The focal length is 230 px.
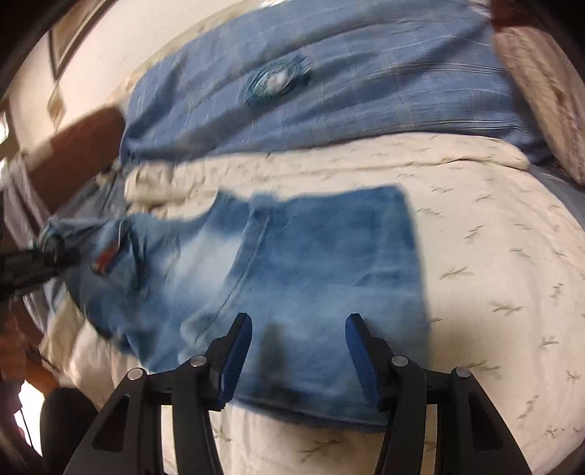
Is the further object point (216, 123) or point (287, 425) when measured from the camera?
point (216, 123)

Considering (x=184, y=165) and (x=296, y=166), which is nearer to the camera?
(x=296, y=166)

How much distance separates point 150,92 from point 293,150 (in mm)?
469

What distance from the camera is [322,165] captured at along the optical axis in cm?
32.1

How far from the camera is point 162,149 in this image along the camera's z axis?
429mm

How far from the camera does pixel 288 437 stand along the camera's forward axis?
105 mm

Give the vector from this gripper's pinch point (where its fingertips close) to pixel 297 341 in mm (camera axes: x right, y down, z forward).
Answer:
(-1, 16, 3)

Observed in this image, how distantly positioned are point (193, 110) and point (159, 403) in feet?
1.917

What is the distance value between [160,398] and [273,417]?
0.265ft

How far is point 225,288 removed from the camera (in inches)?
7.09

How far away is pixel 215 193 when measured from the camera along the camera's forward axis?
0.398m

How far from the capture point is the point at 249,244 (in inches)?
7.59

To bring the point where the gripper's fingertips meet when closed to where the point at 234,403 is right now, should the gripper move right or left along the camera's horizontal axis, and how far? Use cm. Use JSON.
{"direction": "left", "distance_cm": 4.3}

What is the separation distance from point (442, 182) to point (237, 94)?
419mm

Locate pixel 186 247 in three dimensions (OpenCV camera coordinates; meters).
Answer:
(-0.127, -0.012, 0.239)

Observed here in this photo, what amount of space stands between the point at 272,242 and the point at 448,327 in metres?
0.151

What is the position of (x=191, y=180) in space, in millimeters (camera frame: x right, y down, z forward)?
(-234, -170, 439)

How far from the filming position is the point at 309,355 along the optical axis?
0.407 ft

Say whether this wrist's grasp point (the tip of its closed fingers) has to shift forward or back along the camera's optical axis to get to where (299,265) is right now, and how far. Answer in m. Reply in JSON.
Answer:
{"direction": "forward", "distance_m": 0.038}

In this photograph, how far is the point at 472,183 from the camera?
0.187 meters

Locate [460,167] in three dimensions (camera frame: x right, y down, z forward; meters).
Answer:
(0.209, -0.114, 0.213)

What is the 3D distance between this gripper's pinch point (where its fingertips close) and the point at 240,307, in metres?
0.056

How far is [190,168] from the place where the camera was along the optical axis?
452 millimetres

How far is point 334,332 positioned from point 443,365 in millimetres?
74

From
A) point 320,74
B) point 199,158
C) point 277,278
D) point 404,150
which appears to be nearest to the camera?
point 277,278

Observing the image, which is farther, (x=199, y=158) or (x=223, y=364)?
(x=199, y=158)

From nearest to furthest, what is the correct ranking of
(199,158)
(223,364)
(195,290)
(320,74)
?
1. (223,364)
2. (195,290)
3. (320,74)
4. (199,158)
